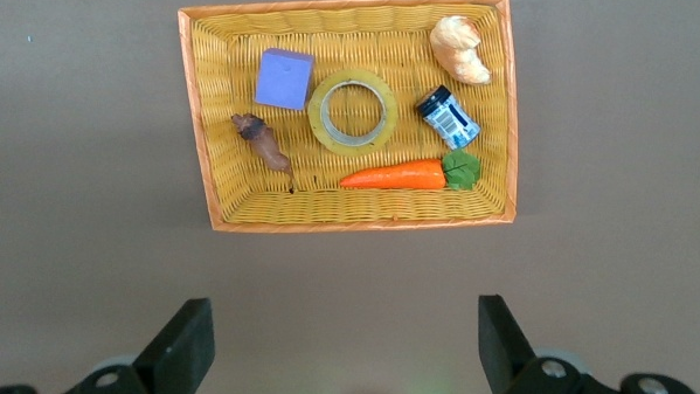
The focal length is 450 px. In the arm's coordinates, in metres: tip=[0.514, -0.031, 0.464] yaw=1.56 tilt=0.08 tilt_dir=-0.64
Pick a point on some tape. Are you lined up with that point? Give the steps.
Tape: at (346, 145)
Spot straight below the gripper: (380, 125)
Gap right in the picture ≈ -0.045 m
Gap up in the picture ≈ -0.025 m
Picture right, in the arm's axes = (cos(yaw), sin(yaw)) = (cos(1.56), sin(1.56)) = (0.011, 1.000)
Picture up, in the arm's axes = (-sin(yaw), cos(yaw)) = (-1.000, 0.011)
Move = gap right × picture right + gap up × picture up = -0.045 × (0.011, 1.000) + (-0.025) × (-1.000, 0.011) = (0.025, -0.045) m
New position = tip + move = (0.514, -0.031) + (0.025, -0.045) = (0.539, -0.076) m
Distance to move = √(0.025² + (-0.045)²) = 0.051 m
Lined up (within 0.02 m)? 0.051 ≥ 0.02, so no
